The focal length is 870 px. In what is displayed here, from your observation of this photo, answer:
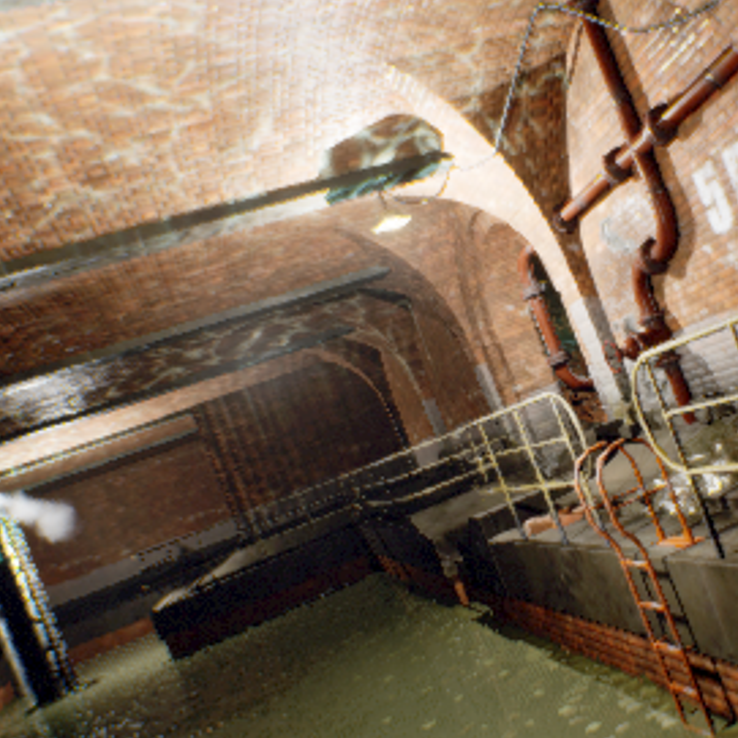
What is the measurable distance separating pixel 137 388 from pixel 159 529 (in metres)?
15.5

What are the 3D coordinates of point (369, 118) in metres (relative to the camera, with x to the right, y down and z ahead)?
(0.08, -2.58, 9.31)

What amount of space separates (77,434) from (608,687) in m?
18.0

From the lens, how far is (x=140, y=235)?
9.75 metres

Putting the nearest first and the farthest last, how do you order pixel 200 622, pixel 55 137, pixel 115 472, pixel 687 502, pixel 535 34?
1. pixel 687 502
2. pixel 55 137
3. pixel 535 34
4. pixel 200 622
5. pixel 115 472

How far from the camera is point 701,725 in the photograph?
596cm

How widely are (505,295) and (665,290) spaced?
5.87m

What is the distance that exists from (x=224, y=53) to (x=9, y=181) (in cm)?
234

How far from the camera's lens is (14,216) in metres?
8.95

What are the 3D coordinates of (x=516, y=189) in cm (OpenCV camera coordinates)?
(179, -212, 1025)

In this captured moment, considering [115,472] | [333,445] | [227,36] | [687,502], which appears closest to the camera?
[687,502]

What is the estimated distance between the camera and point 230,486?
24088 mm

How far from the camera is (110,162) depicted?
8634mm

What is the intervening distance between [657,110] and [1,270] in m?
6.52

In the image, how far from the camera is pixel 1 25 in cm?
598

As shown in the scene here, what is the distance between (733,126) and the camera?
685 cm

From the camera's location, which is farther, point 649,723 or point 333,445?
point 333,445

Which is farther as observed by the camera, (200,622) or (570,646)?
(200,622)

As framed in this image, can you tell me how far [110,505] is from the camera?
109 feet

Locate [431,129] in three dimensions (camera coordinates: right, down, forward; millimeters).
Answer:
(769, -2652, 9837)

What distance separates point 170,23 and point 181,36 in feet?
1.01

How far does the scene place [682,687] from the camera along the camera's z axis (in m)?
5.64

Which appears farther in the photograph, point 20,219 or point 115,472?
point 115,472
